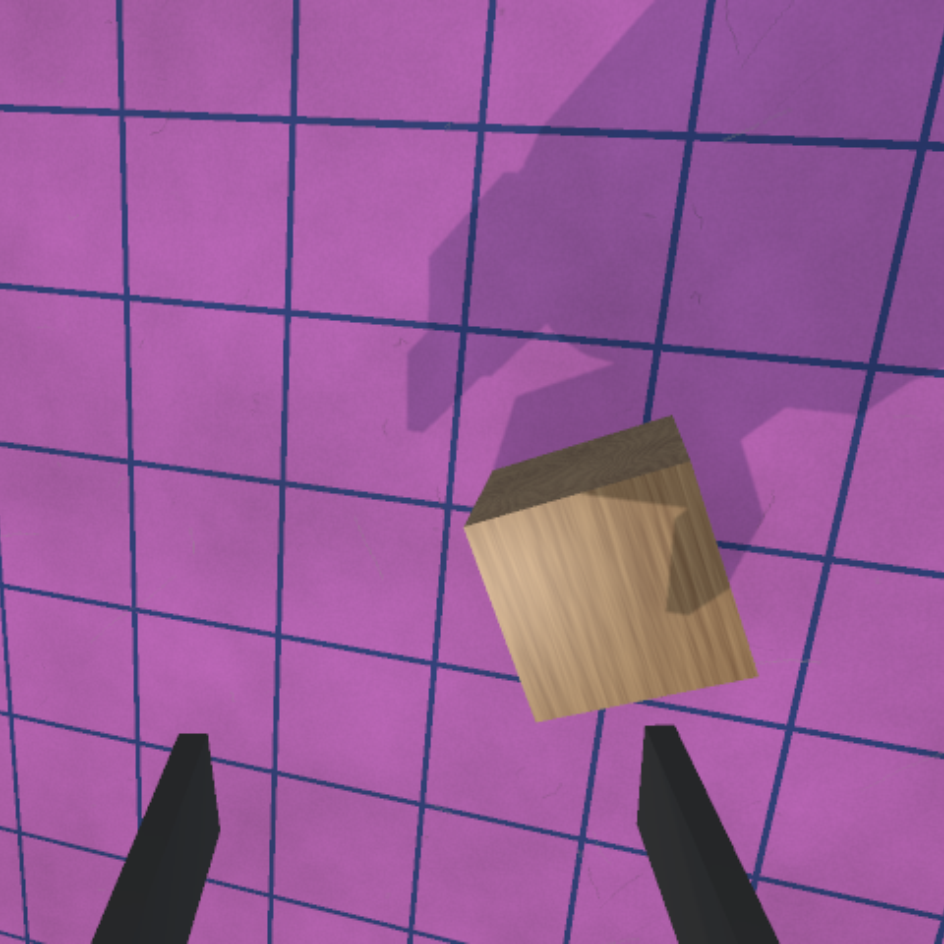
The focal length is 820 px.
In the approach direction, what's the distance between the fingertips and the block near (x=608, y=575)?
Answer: 3.9 cm
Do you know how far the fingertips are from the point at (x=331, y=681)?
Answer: 10.3 cm
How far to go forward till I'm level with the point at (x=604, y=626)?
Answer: 3.8 cm
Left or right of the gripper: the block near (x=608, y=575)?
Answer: right
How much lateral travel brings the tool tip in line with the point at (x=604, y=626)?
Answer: 3.3 cm right
